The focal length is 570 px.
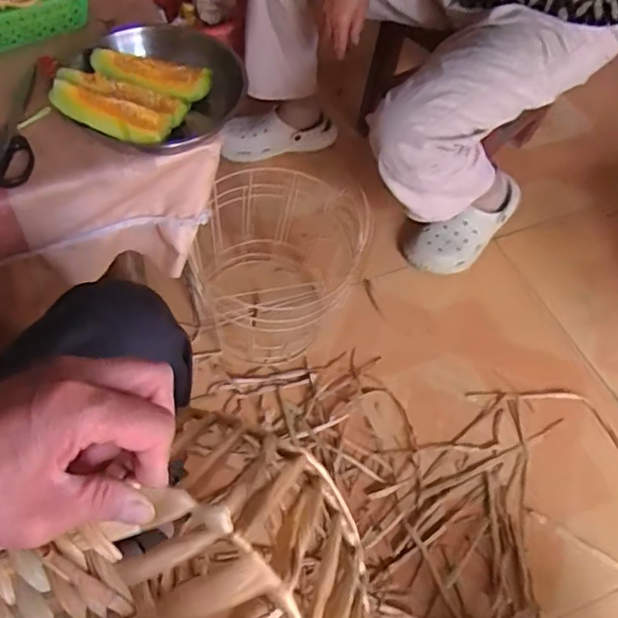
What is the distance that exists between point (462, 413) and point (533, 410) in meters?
0.117

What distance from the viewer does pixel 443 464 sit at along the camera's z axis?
3.021 ft

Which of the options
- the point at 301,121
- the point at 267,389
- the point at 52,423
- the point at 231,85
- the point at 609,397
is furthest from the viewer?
the point at 301,121

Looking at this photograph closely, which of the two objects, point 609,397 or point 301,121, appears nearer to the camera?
point 609,397

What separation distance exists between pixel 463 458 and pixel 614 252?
0.549 meters

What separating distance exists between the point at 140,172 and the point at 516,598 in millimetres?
750

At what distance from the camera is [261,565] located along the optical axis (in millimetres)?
273

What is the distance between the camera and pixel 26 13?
0.620 meters

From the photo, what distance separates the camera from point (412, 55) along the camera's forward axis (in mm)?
1123

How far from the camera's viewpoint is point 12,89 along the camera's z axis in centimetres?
64.0

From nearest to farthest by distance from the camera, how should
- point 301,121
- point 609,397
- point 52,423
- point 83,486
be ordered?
1. point 52,423
2. point 83,486
3. point 609,397
4. point 301,121

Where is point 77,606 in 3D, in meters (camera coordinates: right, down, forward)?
(-0.120, 0.153, 0.280)

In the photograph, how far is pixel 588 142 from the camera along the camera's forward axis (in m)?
1.324

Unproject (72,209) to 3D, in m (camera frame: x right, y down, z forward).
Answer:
(-0.259, -0.108, 0.594)

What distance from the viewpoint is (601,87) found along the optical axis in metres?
1.432

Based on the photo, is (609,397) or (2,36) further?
(609,397)

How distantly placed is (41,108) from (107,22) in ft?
0.582

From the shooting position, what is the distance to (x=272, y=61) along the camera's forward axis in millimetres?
1068

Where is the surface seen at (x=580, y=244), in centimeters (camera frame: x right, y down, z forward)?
(51.0, -12.5, 119.9)

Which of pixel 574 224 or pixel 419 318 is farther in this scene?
pixel 574 224

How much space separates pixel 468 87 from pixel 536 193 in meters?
0.501

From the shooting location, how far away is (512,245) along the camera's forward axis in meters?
1.175

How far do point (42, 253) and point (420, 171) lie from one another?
523 mm
